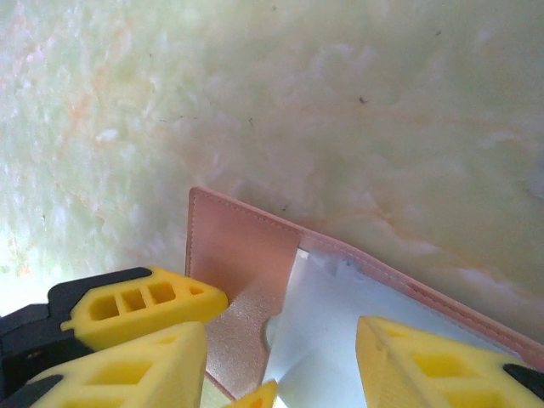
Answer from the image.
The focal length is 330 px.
Which sits closer to the camera, the point at (309, 383) or the point at (177, 381), in this frame? -> I'd say the point at (177, 381).
Work out how far the point at (407, 365) is from the camera's viewpoint. Answer in m. -> It's 0.064 m away.
What distance is the point at (291, 295) from the camera at (m)? -> The point at (291, 295) sits about 0.143 m away.
If I drew a straight line from the card holder seen at (243, 256) to the point at (46, 164), how long would it be (m)? -> About 0.249 m.
How far does the point at (152, 354) lie from the point of view of this shot (m)? -> I'd say 0.071 m.
If I drew a straight line from the point at (309, 383) to the point at (291, 295), how long would it be (m)? -> Roughly 0.038 m.
is the point at (46, 164) more distant from the lens than the card holder seen at (243, 256)
(yes/no) -> yes
